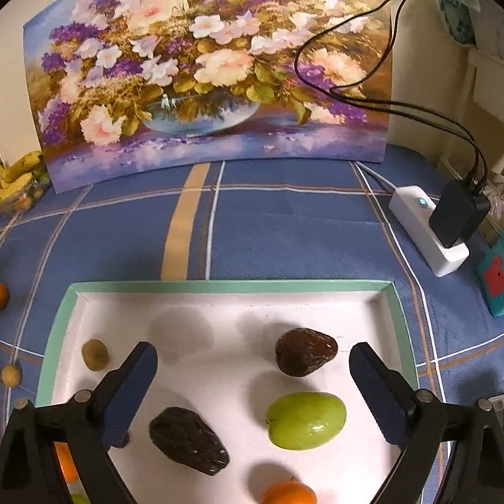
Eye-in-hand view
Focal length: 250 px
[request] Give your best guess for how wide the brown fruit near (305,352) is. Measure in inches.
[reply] 1.6
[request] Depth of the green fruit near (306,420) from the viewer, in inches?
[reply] 4.7
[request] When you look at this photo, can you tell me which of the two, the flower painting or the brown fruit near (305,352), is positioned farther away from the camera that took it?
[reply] flower painting
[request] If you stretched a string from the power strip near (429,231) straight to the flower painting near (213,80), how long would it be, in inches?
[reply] 12.7
